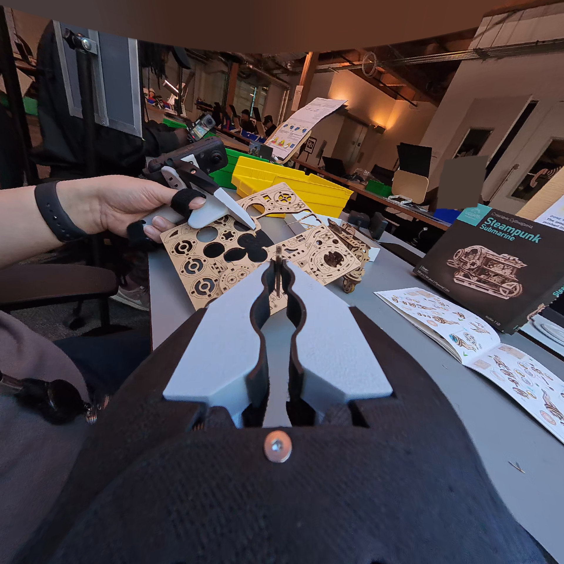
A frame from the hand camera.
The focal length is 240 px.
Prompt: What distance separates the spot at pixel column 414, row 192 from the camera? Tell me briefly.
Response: It's about 2123mm away.

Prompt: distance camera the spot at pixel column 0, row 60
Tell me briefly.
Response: Approximately 1008mm.

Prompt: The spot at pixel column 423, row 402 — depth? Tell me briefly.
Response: Estimated at 62mm.

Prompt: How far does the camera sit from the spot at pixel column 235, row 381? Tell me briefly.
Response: 67mm, roughly.

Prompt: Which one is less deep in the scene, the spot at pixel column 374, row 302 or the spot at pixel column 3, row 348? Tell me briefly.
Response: That would be the spot at pixel column 3, row 348.

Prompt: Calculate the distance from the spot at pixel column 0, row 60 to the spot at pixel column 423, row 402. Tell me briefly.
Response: My estimate is 1837mm.

